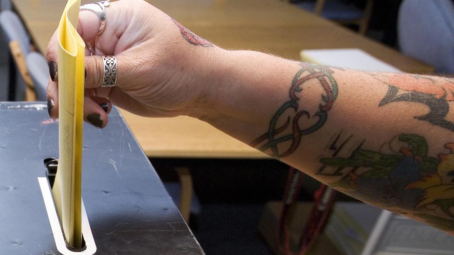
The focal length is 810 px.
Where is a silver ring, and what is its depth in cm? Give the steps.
Position in the image: (109, 71)
Opposite edges: (109, 86), (110, 55)
Apparent span = sqrt((110 - 109)^2 + (86 - 55)^2) = 31 px
Physical span: about 2.2 cm
Depth = focal length * physical span / apparent span = 810 * 2.2 / 31 = 57.5 cm
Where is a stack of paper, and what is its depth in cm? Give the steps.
Position in the image: (347, 60)
Opposite edges: (299, 53), (401, 71)
Apparent span = sqrt((401 - 299)^2 + (71 - 53)^2) = 104 px
Physical span: about 16.2 cm
Depth = focal length * physical span / apparent span = 810 * 16.2 / 104 = 126.2 cm
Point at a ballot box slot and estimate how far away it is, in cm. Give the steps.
Position in the image: (55, 218)
Opposite edges: (43, 160), (80, 254)
Apparent span = sqrt((80 - 43)^2 + (254 - 160)^2) = 101 px
Physical span: about 6.5 cm
Depth = focal length * physical span / apparent span = 810 * 6.5 / 101 = 52.1 cm
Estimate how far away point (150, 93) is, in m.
0.62
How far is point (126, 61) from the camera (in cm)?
57.9
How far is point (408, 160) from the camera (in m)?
0.67
